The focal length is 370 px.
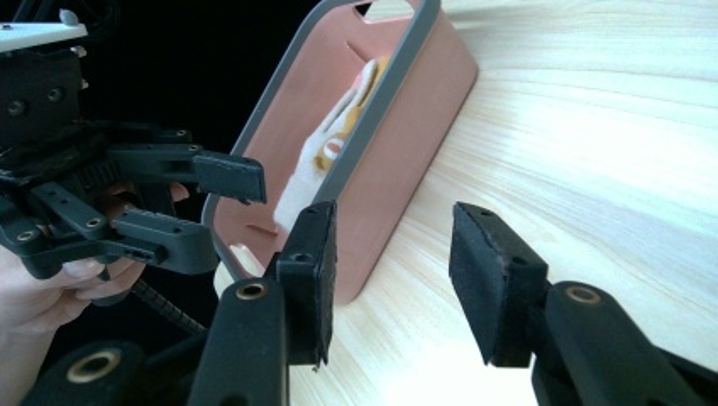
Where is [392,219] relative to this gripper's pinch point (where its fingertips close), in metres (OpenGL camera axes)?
(0.019, -0.004, -0.189)

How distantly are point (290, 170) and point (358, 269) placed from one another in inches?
7.13

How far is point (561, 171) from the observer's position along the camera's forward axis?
0.755 ft

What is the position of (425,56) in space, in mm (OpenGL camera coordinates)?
(49, 106, -262)

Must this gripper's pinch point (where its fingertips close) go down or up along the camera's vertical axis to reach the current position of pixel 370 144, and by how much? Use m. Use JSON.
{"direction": "up", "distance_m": 0.050}

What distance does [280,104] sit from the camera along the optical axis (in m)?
0.402

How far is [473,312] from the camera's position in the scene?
84 millimetres

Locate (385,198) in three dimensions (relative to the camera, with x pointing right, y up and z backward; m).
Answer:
(0.021, 0.004, -0.287)

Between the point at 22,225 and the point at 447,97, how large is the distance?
0.270 meters

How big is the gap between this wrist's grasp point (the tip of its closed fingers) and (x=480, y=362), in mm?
155

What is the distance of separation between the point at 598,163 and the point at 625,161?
1.3 cm

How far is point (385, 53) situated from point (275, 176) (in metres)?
0.184

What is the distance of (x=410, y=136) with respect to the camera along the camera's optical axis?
281 millimetres

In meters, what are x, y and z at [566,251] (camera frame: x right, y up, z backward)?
(0.121, -0.027, -0.211)

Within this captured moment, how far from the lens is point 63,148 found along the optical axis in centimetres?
18.4

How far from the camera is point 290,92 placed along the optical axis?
403 millimetres

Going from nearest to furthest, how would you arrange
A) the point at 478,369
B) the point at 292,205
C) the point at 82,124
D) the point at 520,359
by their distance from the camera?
1. the point at 520,359
2. the point at 82,124
3. the point at 478,369
4. the point at 292,205

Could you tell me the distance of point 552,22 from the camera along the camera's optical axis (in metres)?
0.276

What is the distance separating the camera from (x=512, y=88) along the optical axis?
0.917 feet

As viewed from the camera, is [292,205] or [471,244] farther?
[292,205]

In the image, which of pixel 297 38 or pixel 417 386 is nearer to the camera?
pixel 417 386

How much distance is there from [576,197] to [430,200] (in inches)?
4.16

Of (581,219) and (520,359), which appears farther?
(581,219)

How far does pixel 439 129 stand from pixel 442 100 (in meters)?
0.023

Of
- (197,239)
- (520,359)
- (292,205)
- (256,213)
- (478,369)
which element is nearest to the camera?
(520,359)

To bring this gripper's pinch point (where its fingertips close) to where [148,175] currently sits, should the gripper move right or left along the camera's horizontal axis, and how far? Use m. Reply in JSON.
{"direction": "left", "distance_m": 0.126}

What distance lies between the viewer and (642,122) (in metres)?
0.207
